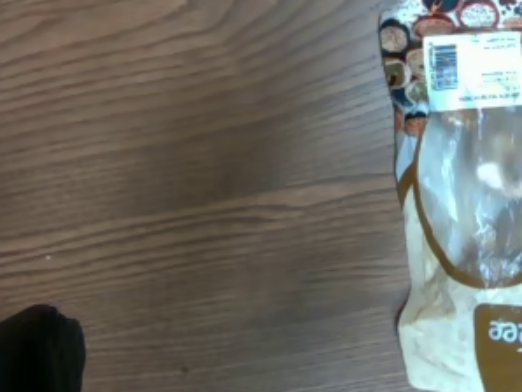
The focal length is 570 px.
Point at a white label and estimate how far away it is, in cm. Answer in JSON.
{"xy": [472, 62], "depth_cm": 28.6}
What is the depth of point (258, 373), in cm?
33.6
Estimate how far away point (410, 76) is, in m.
0.301
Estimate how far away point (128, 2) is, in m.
0.322
